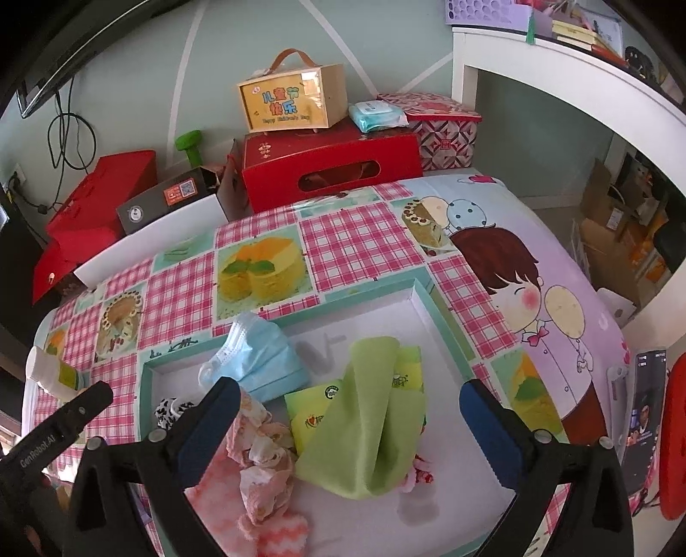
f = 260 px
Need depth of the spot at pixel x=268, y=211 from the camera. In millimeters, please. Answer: About 367 millimetres
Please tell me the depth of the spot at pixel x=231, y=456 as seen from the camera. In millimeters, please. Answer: About 132 millimetres
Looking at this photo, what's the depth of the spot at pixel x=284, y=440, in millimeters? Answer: About 166 millimetres
